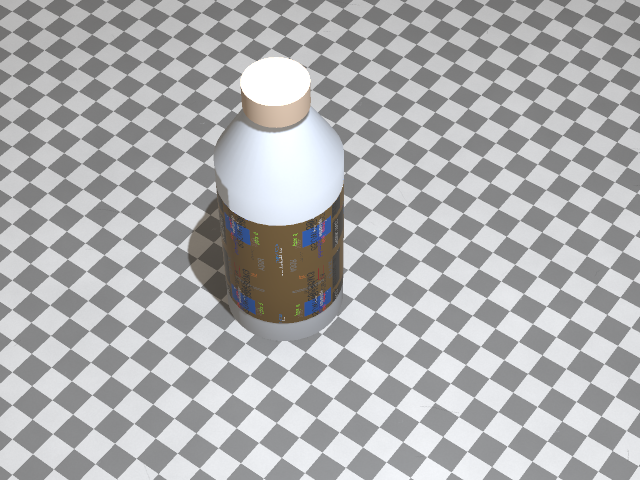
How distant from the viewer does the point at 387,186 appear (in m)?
0.74

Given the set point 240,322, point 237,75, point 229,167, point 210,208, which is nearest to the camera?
point 229,167

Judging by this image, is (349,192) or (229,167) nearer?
(229,167)

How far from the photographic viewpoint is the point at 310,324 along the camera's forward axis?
673mm

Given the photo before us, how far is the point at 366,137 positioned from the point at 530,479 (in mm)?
230

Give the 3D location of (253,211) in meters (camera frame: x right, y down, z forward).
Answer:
(-0.030, -0.013, 0.604)

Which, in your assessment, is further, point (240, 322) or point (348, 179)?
point (348, 179)

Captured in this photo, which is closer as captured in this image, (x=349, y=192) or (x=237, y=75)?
(x=349, y=192)

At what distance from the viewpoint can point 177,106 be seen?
2.570 ft

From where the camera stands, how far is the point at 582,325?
0.68m

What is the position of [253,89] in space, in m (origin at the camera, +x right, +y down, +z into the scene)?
(-0.028, -0.064, 0.577)

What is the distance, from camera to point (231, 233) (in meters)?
0.63

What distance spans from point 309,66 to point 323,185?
217 mm

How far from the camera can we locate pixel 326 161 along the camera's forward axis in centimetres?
60.1

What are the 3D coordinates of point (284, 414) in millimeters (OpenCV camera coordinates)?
(-17, 84, 651)

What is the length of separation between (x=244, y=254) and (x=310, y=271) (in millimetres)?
32

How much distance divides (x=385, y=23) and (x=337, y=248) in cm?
22.7

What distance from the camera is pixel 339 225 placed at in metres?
0.64

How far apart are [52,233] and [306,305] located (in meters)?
0.15

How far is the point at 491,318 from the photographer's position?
68.6 centimetres

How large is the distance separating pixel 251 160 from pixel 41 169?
20.3 cm

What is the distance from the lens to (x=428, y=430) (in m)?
0.65

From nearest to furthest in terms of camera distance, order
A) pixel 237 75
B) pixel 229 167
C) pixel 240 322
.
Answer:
pixel 229 167 → pixel 240 322 → pixel 237 75
